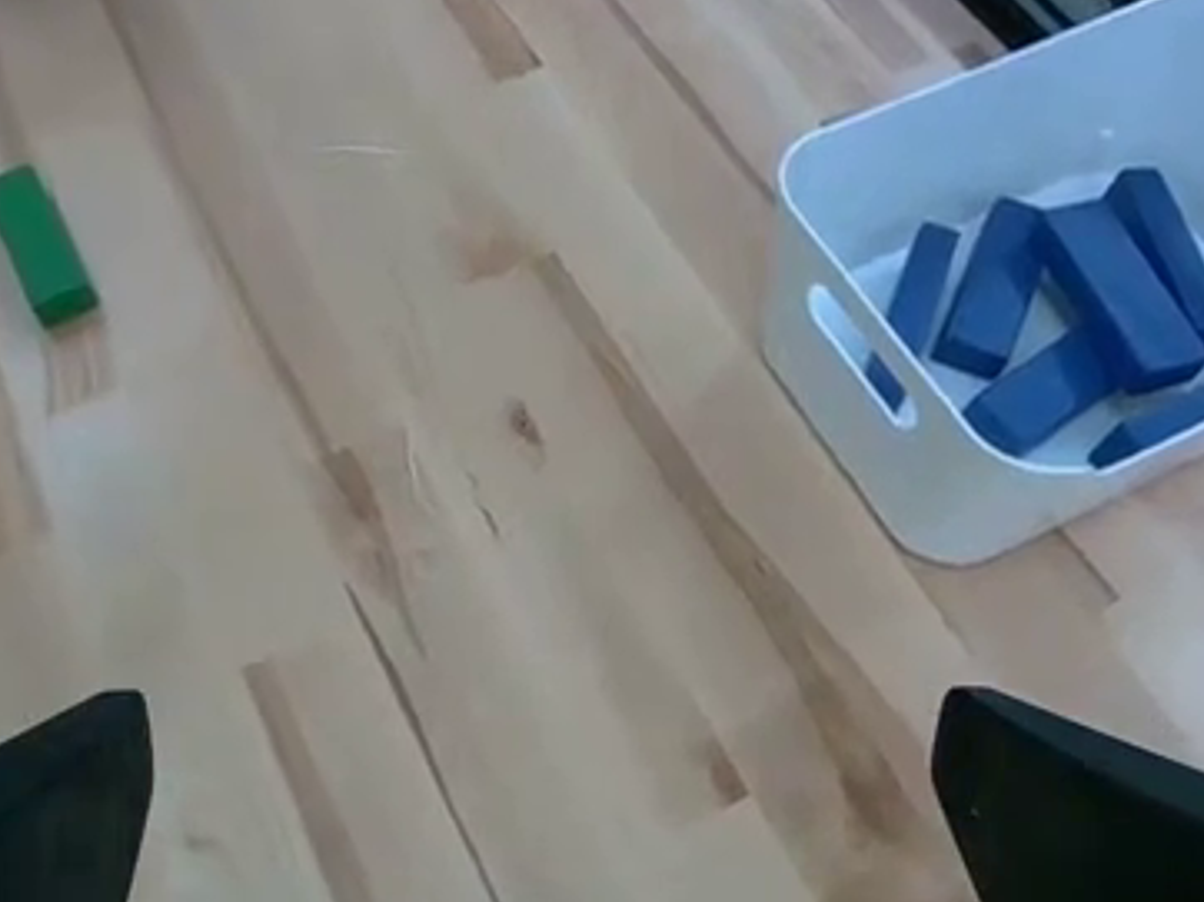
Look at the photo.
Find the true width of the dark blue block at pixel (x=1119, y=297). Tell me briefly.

Something like 3.0 cm.

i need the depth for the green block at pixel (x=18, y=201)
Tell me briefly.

The green block at pixel (x=18, y=201) sits about 44.1 cm away.

